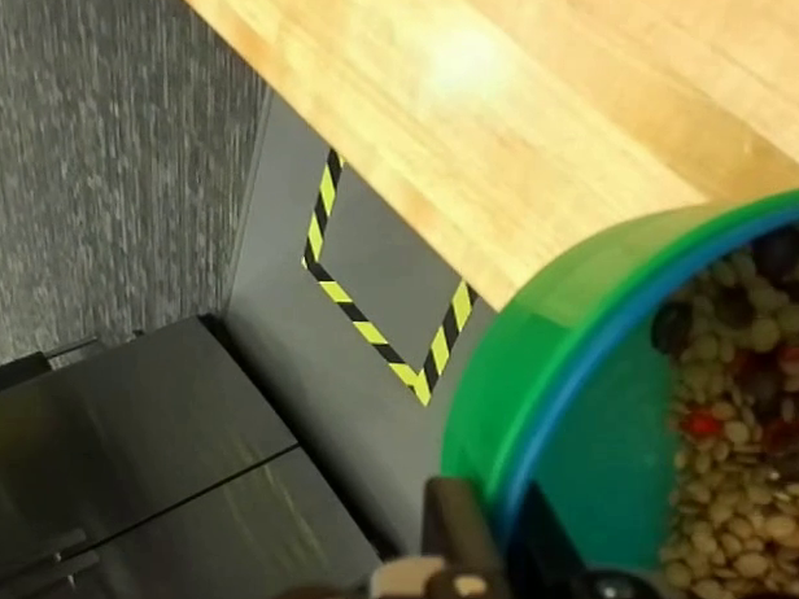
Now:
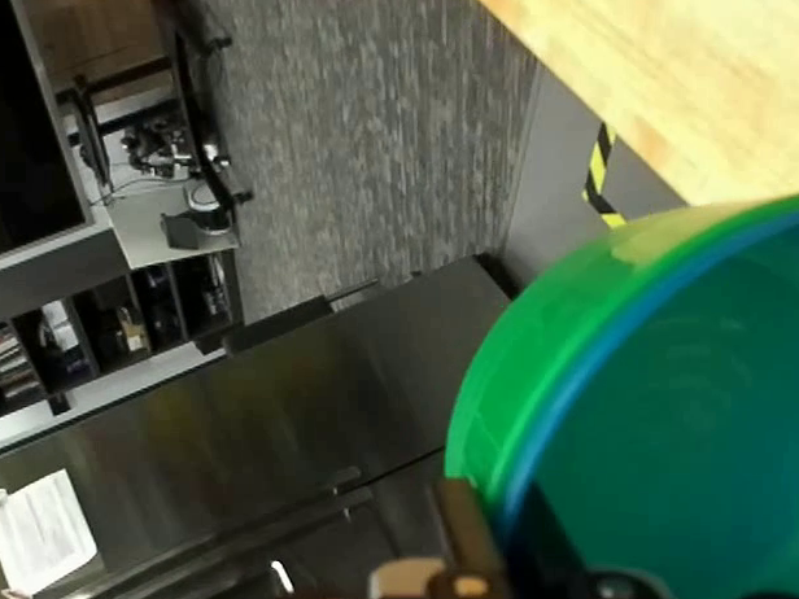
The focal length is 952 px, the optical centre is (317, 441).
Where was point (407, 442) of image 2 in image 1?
[131, 504]
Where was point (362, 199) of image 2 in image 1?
[81, 255]
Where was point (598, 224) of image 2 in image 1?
[316, 291]
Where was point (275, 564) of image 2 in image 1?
out of view
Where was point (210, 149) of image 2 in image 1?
out of view
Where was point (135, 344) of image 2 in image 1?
out of view
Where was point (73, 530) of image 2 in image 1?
out of view
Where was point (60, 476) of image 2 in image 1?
out of view
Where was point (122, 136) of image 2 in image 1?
out of view
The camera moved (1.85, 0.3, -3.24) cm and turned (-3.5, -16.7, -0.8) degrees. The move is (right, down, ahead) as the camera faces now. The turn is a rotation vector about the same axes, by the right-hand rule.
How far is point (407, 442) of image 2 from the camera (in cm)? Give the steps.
Match in image 1: (131, 504)
Lens distortion: small
Corrected for the turn = (131, 504) rotated by (3.5, 16.7, 0.8) degrees = (411, 444)
Disparity in x = 411 - 407 = 4 px, too small to triangulate
Depth ≈ 235.9 cm
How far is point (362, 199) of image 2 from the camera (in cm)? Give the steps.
Match in image 1: (81, 255)
Lens distortion: small
Corrected for the turn = (81, 255) rotated by (3.5, 16.7, 0.8) degrees = (365, 198)
Disparity in x = 365 - 362 = 3 px, too small to triangulate
Depth ≈ 344.2 cm
